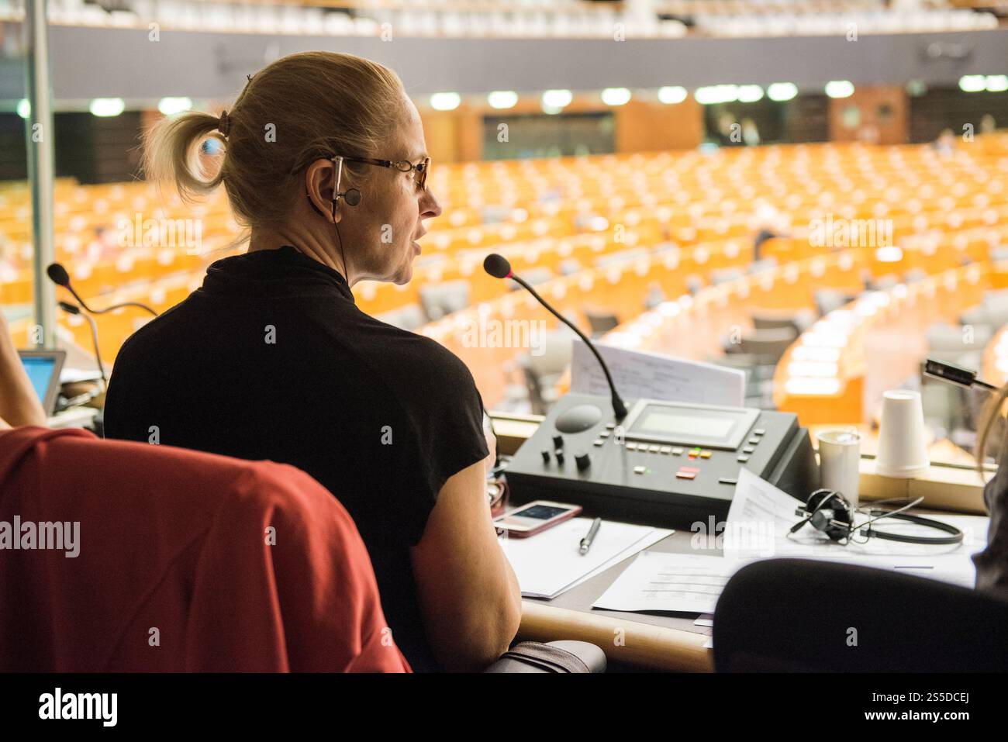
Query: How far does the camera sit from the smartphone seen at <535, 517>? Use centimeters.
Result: 183.2 centimeters
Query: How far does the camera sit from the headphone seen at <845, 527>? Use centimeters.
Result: 174.8 centimeters
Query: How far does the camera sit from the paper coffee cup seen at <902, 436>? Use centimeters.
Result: 190.5 centimeters
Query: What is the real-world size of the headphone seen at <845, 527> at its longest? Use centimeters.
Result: 19.3 centimeters
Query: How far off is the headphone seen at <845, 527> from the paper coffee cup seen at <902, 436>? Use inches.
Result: 8.4 inches
